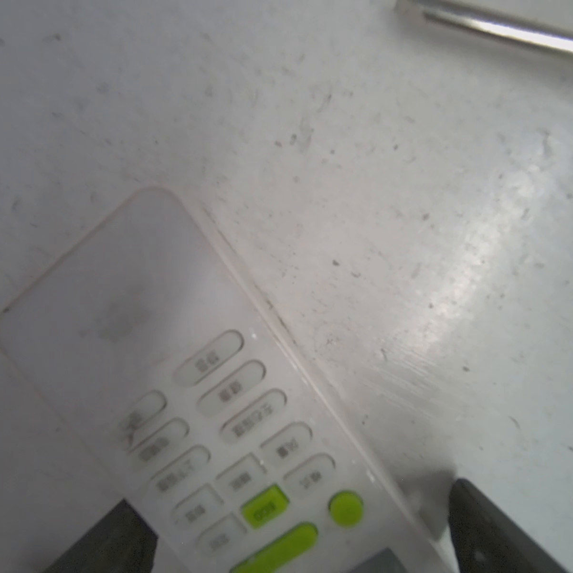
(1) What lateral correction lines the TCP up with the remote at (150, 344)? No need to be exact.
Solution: Approximately 0.03 metres to the left.
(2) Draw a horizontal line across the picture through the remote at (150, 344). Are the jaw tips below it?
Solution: Yes.
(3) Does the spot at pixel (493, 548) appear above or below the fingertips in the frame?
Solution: The spot at pixel (493, 548) appears below the fingertips in the frame.
